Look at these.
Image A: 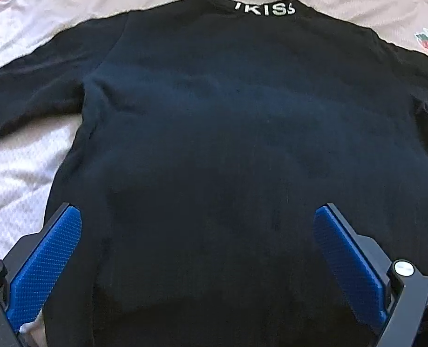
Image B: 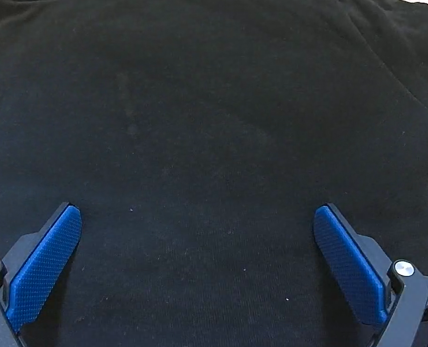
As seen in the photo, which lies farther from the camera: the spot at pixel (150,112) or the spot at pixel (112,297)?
spot at pixel (150,112)

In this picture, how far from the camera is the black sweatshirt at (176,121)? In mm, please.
118

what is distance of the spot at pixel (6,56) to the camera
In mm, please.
131

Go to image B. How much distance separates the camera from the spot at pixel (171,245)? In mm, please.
100

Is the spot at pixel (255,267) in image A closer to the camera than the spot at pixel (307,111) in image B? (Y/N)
N

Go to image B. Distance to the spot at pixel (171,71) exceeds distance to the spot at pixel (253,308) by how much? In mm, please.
35

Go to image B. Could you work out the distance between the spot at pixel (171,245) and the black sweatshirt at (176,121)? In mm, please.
51

